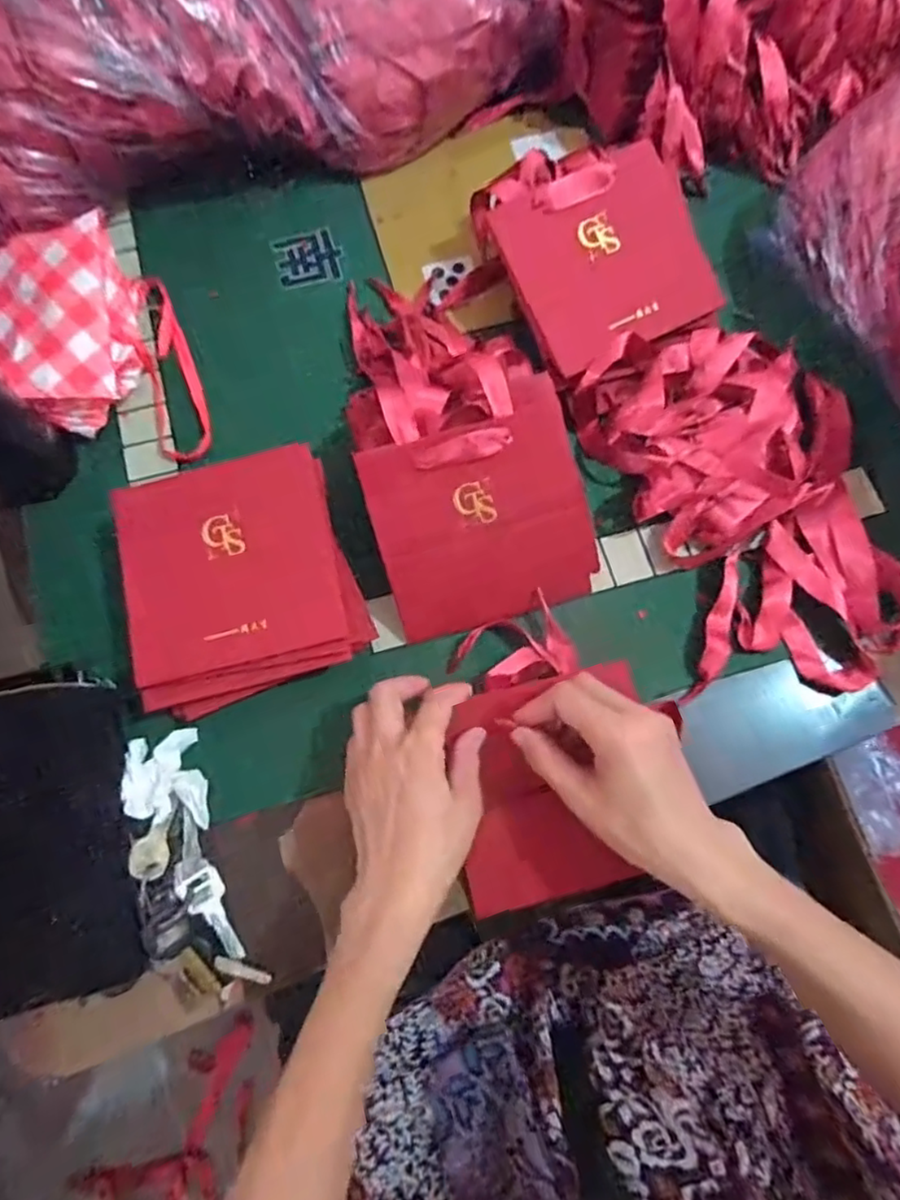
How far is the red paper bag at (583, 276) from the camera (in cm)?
48.4
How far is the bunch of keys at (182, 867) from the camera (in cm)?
40.9
